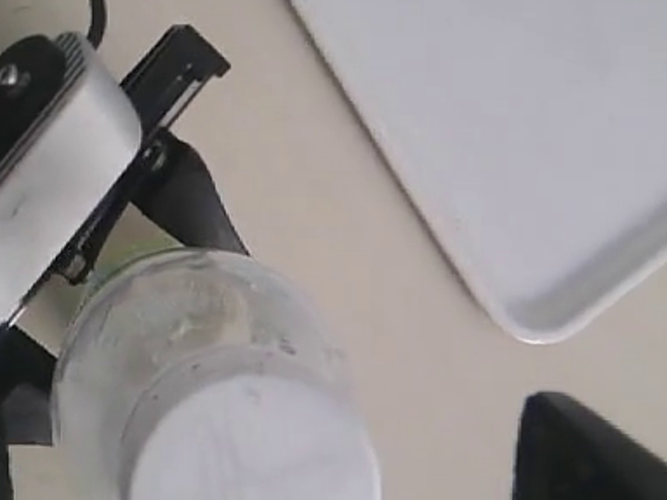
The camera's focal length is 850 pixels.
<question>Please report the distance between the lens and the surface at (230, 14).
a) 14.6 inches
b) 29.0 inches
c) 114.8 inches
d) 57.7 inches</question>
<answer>a) 14.6 inches</answer>
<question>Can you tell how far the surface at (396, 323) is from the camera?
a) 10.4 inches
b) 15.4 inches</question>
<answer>b) 15.4 inches</answer>
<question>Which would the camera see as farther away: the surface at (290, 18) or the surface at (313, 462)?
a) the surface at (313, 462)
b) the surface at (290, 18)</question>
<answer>b) the surface at (290, 18)</answer>
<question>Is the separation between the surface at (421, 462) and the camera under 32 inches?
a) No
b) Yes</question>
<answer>b) Yes</answer>
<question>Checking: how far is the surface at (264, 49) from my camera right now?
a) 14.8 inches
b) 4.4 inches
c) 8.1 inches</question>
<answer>a) 14.8 inches</answer>
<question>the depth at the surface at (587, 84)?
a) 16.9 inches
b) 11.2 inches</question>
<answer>a) 16.9 inches</answer>
